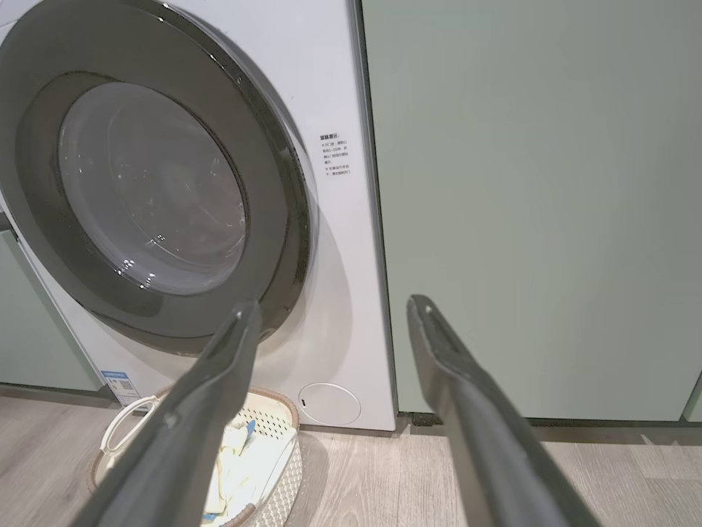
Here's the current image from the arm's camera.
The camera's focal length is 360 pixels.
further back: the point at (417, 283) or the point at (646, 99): point at (417, 283)
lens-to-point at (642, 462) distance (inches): 22.6
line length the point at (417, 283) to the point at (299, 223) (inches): 6.8
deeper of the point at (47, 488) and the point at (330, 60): point at (47, 488)
